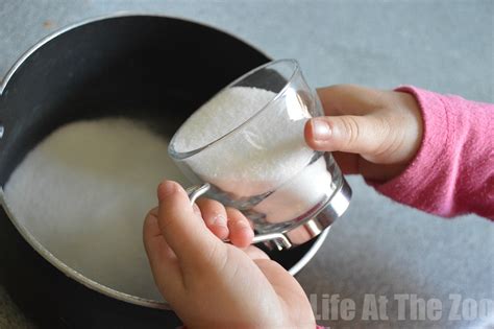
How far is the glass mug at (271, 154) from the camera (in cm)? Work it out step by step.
Opposite edges: (225, 86), (298, 245)
Physical size: about 8.3 cm
Size in the image = sqrt((298 - 225)^2 + (245 - 86)^2) = 175 px
Focal length: about 1010 px
Distance = focal length * physical size / size in the image = 1010 * 8.3 / 175 = 47.9 cm
